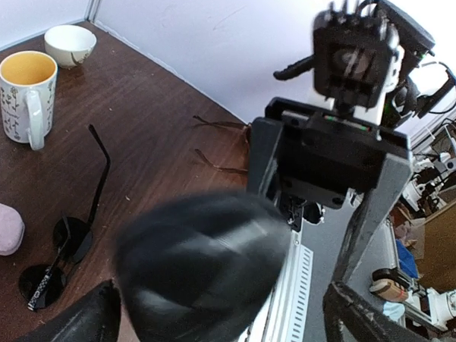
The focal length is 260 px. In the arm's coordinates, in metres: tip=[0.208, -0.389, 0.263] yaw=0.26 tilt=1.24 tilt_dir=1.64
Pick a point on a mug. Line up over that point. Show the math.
Mug: at (26, 72)
Going straight down, the gripper lands at: (123, 334)
Error right in the image ≈ -0.259 m
Error up in the image ≈ 0.281 m
Image right, in the arm's axes = (cos(yaw), sin(yaw)) = (cos(0.26), sin(0.26)) = (0.966, 0.257)
Image up, in the arm's axes = (-sin(yaw), cos(yaw)) = (-0.257, 0.966)
Move = error right · image right + error up · image up = -0.259 · (0.966, 0.257) + 0.281 · (-0.257, 0.966) = (-0.322, 0.205) m
Goal = tip + move = (0.208, -0.389) + (-0.322, 0.205) = (-0.114, -0.184) m
Distance to move = √((-0.322)² + 0.205²) = 0.382 m
Lined up to begin with (within 0.02 m)? 0.382 ≥ 0.02, so no
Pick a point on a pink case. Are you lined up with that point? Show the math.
Pink case: at (1, 221)
Going straight down, the gripper lands at: (123, 334)
Error right in the image ≈ -0.182 m
Error up in the image ≈ 0.079 m
Image right, in the arm's axes = (cos(yaw), sin(yaw)) = (cos(0.26), sin(0.26)) = (0.966, 0.257)
Image up, in the arm's axes = (-sin(yaw), cos(yaw)) = (-0.257, 0.966)
Move = error right · image right + error up · image up = -0.182 · (0.966, 0.257) + 0.079 · (-0.257, 0.966) = (-0.196, 0.030) m
Goal = tip + move = (0.208, -0.389) + (-0.196, 0.030) = (0.012, -0.359) m
Distance to move = √((-0.196)² + 0.030²) = 0.198 m
Lined up (within 0.02 m)? 0.198 ≥ 0.02, so no
